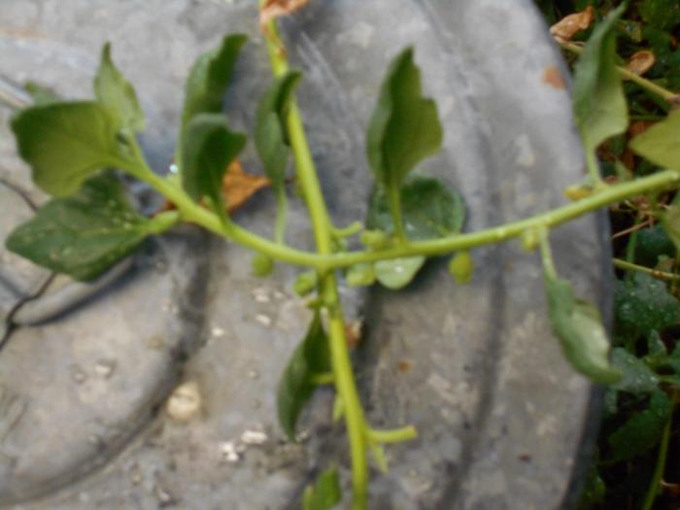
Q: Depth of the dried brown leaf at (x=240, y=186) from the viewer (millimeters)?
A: 641
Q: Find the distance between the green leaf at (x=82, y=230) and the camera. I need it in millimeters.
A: 604
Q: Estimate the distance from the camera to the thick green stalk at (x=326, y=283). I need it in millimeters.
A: 597
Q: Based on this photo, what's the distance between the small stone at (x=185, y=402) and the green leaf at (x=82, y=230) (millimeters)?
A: 86
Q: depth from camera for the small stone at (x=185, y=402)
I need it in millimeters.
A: 637
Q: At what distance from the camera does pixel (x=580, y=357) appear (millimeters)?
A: 576
